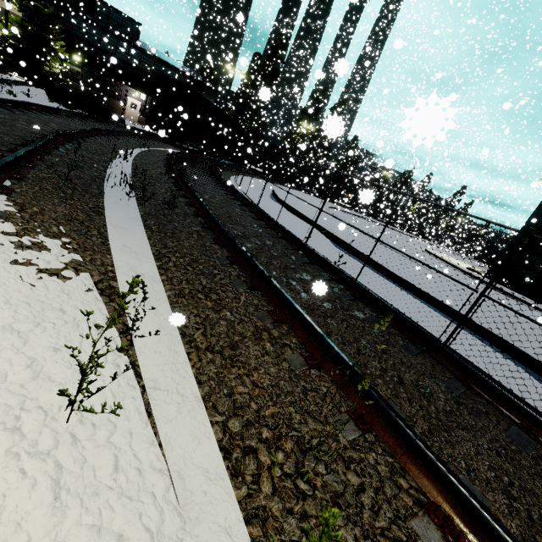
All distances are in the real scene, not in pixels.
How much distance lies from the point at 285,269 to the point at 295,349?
221 centimetres

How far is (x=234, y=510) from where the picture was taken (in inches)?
53.5

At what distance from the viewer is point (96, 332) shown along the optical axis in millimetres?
1925

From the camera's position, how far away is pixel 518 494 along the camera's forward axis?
202 centimetres

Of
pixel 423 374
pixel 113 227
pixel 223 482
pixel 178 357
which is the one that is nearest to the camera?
pixel 223 482

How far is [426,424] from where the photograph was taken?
7.67 ft

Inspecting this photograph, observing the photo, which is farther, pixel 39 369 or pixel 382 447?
pixel 382 447

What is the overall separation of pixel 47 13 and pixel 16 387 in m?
36.6

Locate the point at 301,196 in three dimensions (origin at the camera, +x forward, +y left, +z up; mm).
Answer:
(27312, -3030, 7554)

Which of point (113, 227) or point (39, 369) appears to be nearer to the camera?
point (39, 369)

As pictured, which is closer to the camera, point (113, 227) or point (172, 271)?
point (172, 271)

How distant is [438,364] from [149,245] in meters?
4.16

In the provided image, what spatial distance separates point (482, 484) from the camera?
196 cm

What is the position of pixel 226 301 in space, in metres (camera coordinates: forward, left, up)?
(2.95, 0.48, -0.34)

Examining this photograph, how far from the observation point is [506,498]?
6.37 ft

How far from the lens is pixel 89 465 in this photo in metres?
1.21

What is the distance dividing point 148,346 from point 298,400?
1.21 meters

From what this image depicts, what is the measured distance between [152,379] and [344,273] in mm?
3908

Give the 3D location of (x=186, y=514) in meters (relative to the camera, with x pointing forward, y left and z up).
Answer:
(1.27, 0.39, -1.14)

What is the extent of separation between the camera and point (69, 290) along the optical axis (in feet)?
7.09

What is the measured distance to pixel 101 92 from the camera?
30844 millimetres

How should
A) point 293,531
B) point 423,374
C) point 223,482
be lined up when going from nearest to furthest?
point 293,531 → point 223,482 → point 423,374

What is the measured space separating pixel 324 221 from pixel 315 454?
42.8 feet
